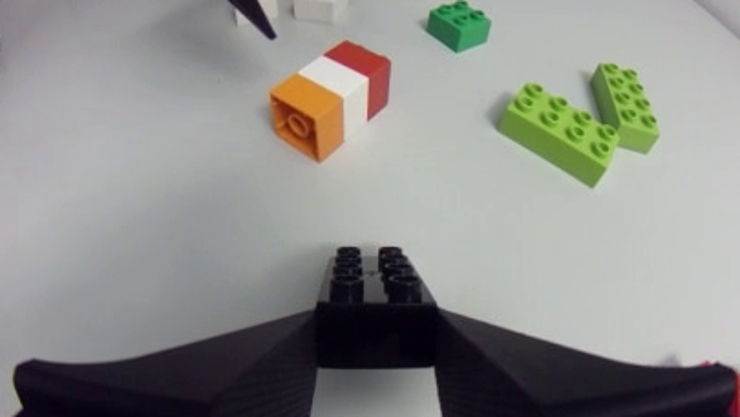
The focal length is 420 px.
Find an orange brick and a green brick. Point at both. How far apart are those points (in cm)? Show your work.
Orange brick: pixel (302, 103), depth ≈ 18.4 cm
Green brick: pixel (558, 130), depth ≈ 20.3 cm
Gap across the image ≈ 12.9 cm
Depth gap = 20.3 - 18.4 = 1.9 cm
Total distance = √(gap across the image² + depth gap²) = √(12.9² + 1.9²) = 13.0 cm
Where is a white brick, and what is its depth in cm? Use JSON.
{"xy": [327, 74], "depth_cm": 19.7}
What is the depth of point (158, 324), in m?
0.15
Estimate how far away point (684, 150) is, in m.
0.23
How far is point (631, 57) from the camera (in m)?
0.29
